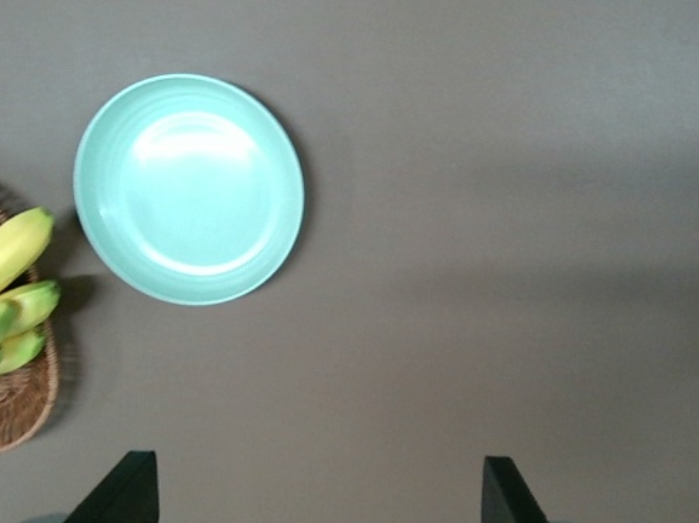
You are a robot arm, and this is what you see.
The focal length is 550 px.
Between the plate seen at x=187, y=187 and the point at x=240, y=490, what's closest to the camera? plate seen at x=187, y=187
Please report the distance between the lens and the point at x=321, y=391. Answer in centimetres. Just the number. 54.5
What's the camera depth reading for the point at x=558, y=89? Answer in centimetres. Just the number. 47.2
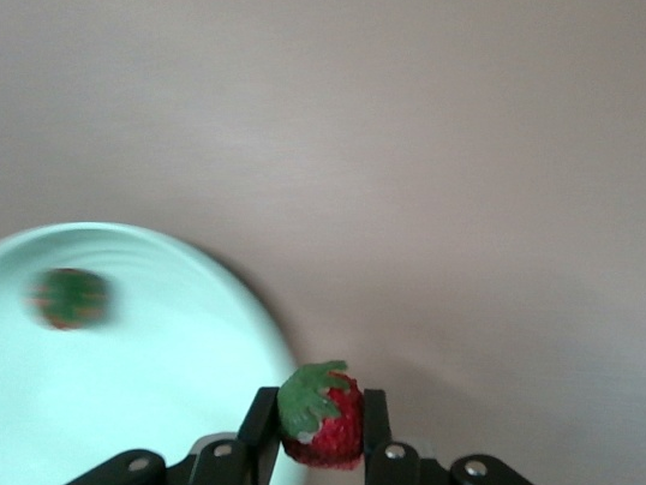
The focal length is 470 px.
Between the plate seen at x=190, y=372 and the strawberry seen at x=321, y=415, what's closest to the camera? strawberry
Please report the distance between the lens and the brown worktop seen at x=467, y=144. Answer in centimetres. Just the number. 23.1
What's the camera depth reading for the point at x=161, y=42? Answer in centimetres. Just the number. 25.1
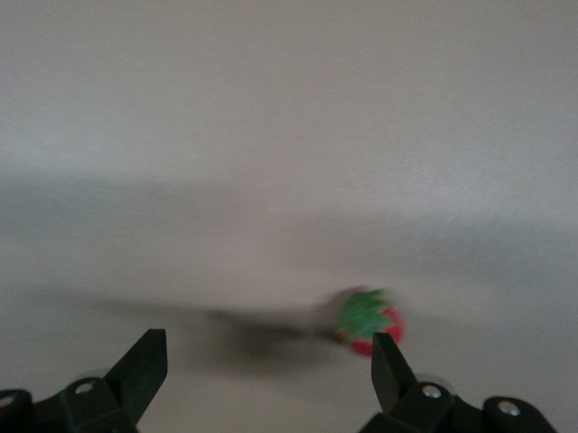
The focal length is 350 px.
Please report the distance between the lens and the strawberry seen at x=369, y=319. Answer in centimetres. Just the number. 16.3
What's the camera depth reading for the point at x=227, y=159? Answer in centimetres. Just the number. 17.8
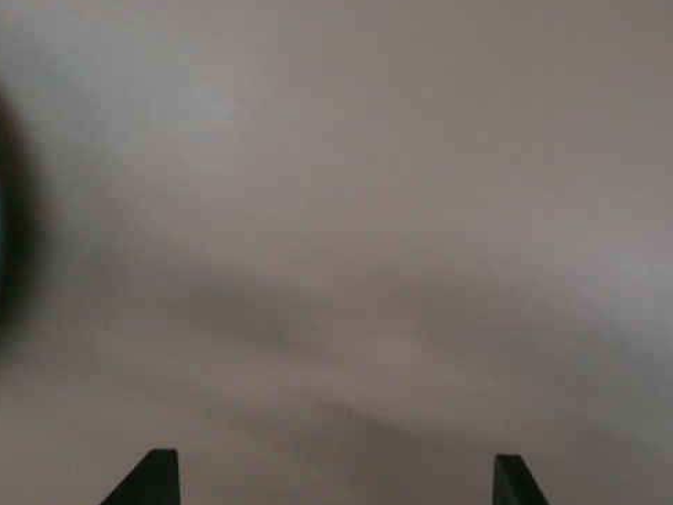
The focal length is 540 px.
Please report the distance between the lens and the point at x=507, y=450. Answer in centimetres. Just the number. 24.8
What's the camera depth reading for the point at x=561, y=76? Answer in centimetres. Just the number. 23.1
